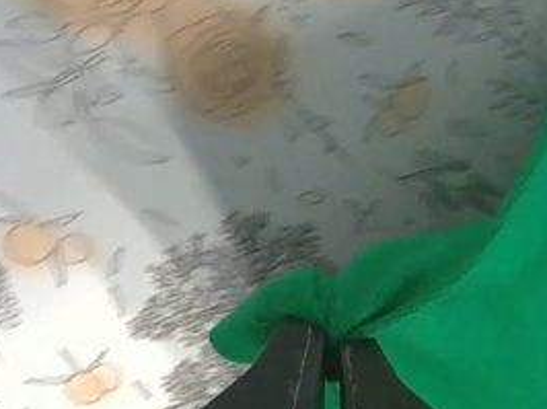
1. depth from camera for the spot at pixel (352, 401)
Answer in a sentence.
The camera is separated from the spot at pixel (352, 401) by 9.8 cm.
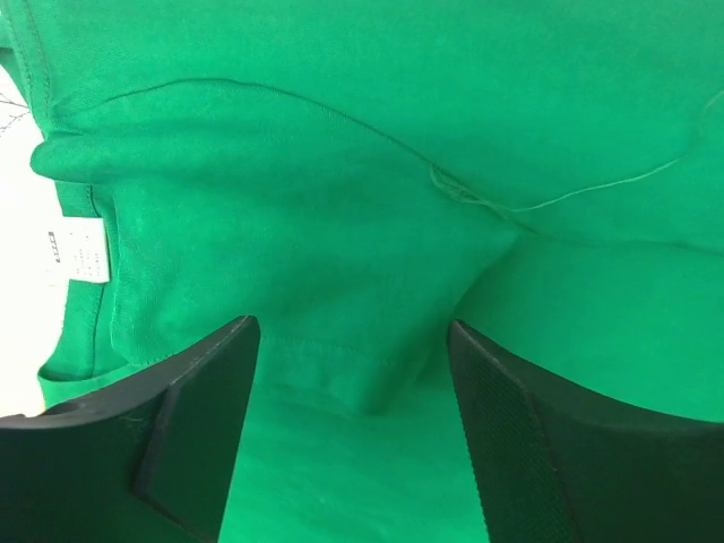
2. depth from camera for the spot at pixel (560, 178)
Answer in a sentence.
The camera is separated from the spot at pixel (560, 178) by 13.5 cm.
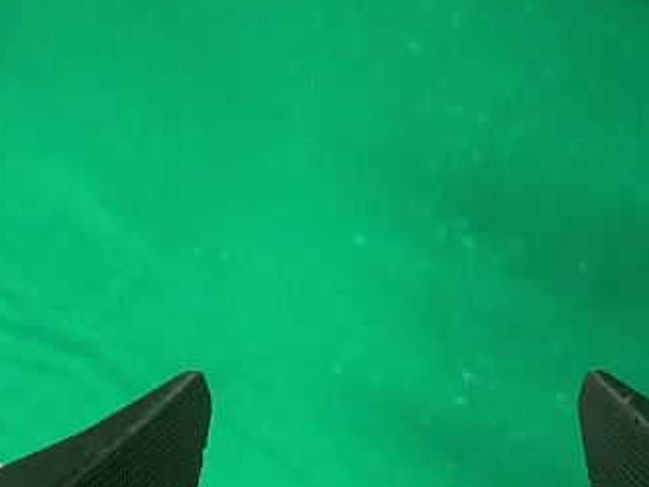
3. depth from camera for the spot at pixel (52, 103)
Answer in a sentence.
The camera is separated from the spot at pixel (52, 103) by 29.5 cm.
